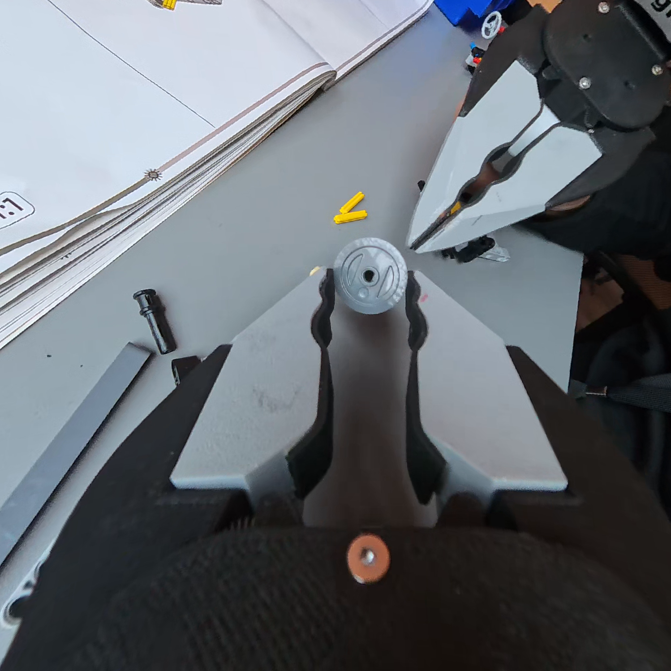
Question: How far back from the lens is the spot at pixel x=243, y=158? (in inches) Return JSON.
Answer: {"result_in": 7.3}

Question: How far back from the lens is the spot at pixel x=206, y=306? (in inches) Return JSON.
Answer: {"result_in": 6.0}

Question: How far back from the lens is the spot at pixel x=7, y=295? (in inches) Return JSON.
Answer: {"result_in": 4.9}

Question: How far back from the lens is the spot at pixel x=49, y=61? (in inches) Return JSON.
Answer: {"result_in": 6.0}

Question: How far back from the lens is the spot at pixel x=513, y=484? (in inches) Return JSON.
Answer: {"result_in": 2.4}

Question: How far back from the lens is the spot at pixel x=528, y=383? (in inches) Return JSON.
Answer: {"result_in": 3.1}

